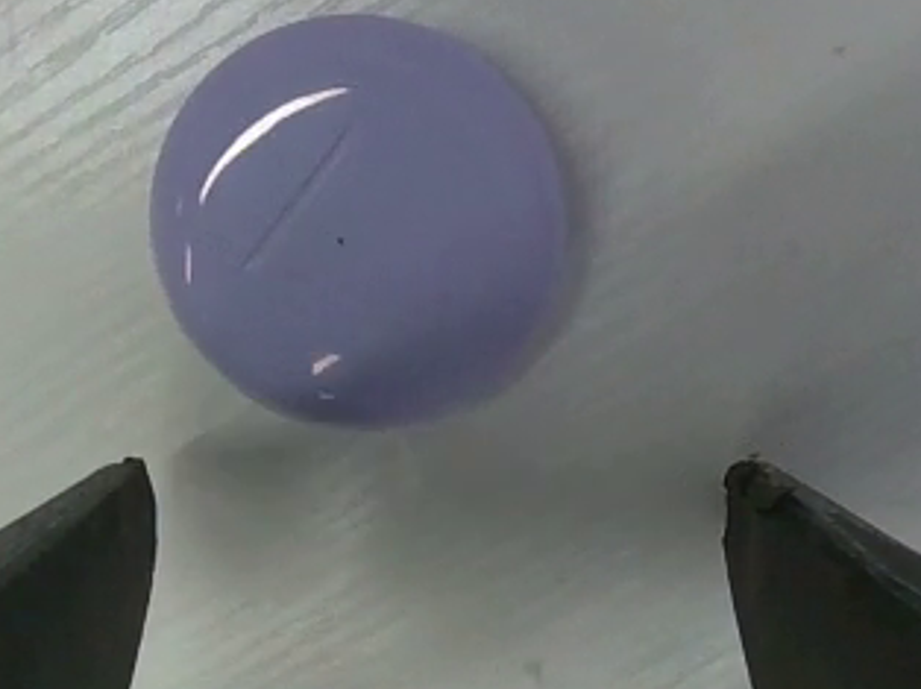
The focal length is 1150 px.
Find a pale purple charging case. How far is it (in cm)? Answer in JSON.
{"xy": [356, 183], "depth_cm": 12.7}
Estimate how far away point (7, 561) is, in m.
0.105
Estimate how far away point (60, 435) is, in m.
0.159
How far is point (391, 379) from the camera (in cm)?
13.3
